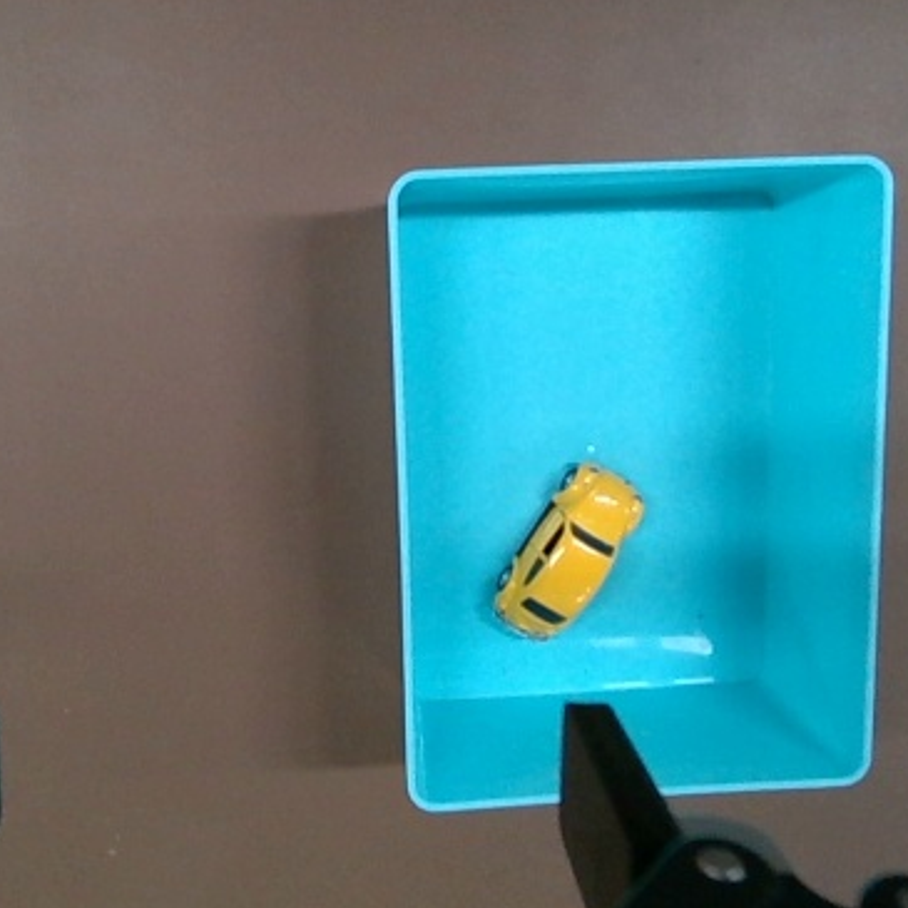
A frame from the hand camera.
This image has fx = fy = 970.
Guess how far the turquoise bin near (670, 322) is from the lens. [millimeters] 561 mm
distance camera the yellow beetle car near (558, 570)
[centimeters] 54.5 cm
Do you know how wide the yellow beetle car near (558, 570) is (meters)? 0.048 m
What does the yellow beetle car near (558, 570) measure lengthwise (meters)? 0.109 m
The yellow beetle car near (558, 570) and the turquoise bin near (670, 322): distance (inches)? 6.2 in
